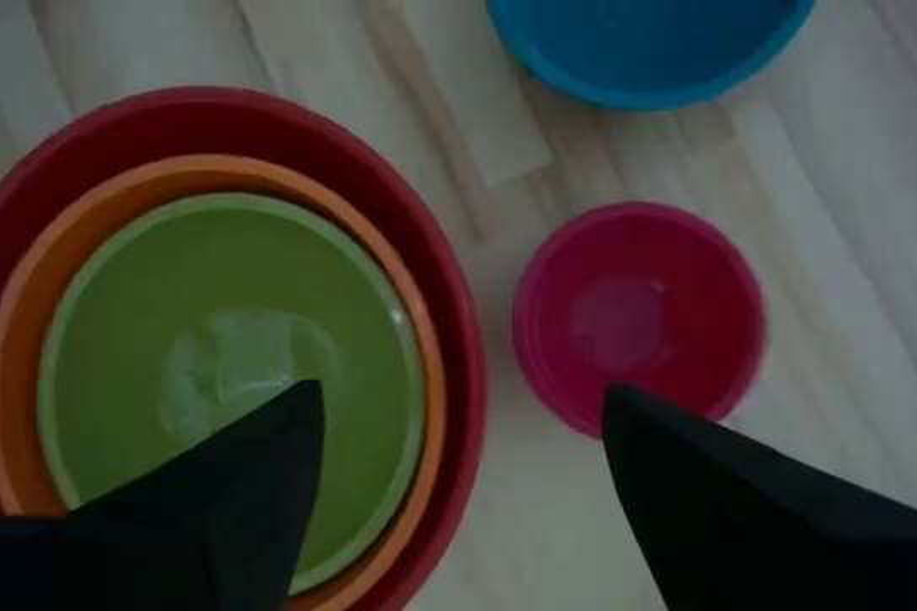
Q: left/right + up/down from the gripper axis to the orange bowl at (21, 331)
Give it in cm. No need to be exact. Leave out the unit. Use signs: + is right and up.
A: (-20, -5)
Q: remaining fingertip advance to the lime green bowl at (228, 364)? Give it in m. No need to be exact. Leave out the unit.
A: 0.18
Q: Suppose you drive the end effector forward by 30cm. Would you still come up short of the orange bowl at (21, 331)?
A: No.
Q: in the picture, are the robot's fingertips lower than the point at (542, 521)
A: No.
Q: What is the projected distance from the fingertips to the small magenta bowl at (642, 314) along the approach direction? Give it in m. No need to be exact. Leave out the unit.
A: 0.19
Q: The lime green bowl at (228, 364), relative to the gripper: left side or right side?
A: left
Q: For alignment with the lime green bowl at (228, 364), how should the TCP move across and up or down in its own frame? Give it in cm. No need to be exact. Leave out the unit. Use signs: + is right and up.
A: (-11, -8)
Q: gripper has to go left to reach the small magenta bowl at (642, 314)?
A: No.
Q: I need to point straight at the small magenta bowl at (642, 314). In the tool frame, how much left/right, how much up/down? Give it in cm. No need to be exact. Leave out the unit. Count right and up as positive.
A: (12, -6)
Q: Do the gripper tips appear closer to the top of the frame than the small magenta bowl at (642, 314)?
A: No.
